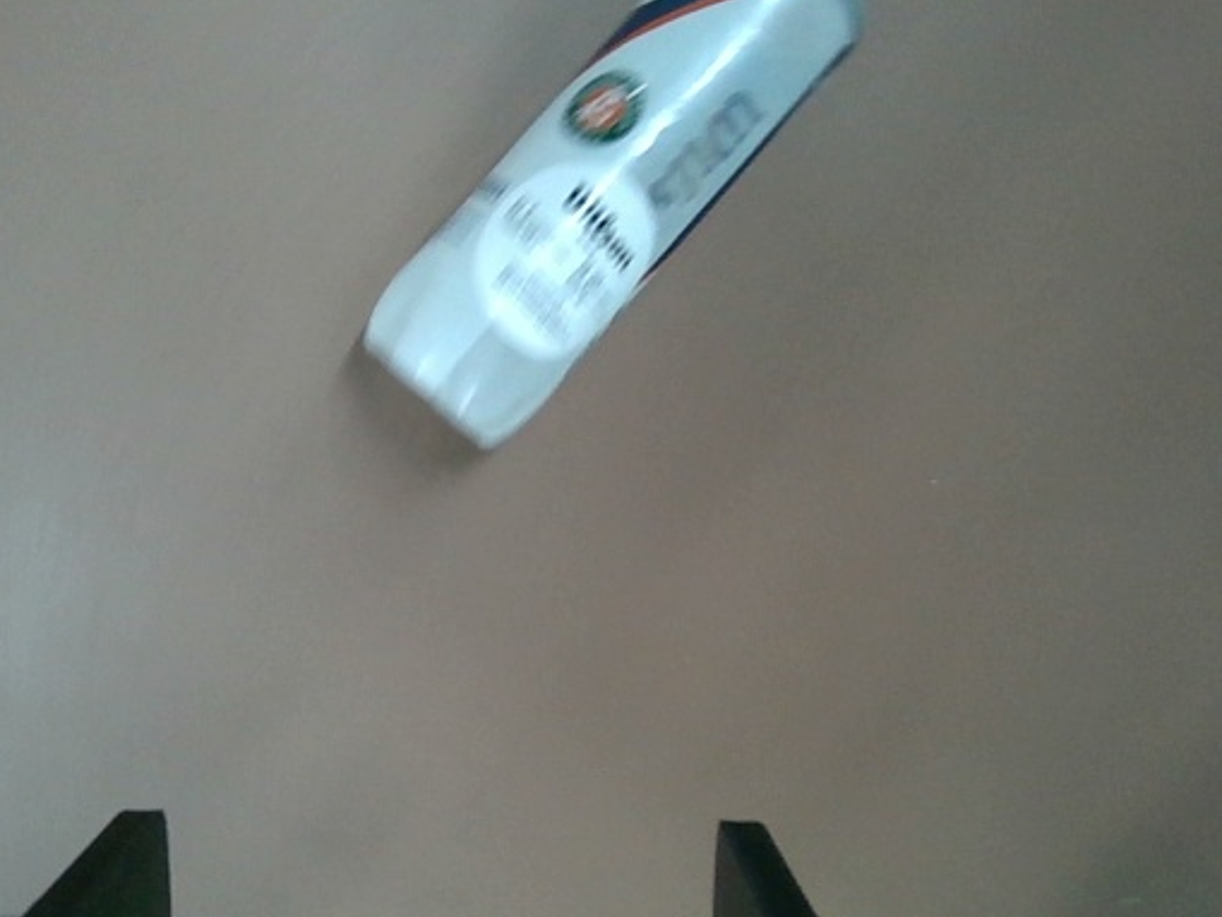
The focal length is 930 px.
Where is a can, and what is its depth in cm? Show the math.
Position in the image: (608, 181)
Opposite edges: (551, 104), (693, 227)
Size in pixels = sqrt((693 - 551)**2 + (227 - 104)**2) = 188 px
True size ~ 6.9 cm
Distance = focal length * true size / size in pixels = 930 * 6.9 / 188 = 34.1 cm
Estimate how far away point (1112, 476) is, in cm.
49.8
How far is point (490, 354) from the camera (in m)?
0.337
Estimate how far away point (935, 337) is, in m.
0.455
